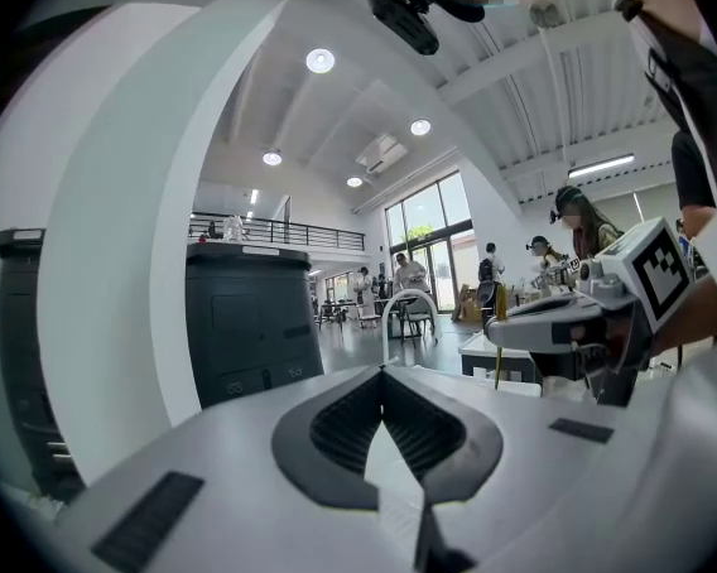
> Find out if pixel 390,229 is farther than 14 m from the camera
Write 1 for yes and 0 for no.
0
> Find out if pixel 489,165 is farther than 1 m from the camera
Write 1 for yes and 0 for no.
1
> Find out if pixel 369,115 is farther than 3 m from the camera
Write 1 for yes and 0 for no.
1
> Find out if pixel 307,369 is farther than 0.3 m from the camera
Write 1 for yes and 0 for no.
1
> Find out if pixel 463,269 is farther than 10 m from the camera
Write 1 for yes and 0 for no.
0
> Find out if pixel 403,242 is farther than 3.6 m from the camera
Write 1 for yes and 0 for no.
1
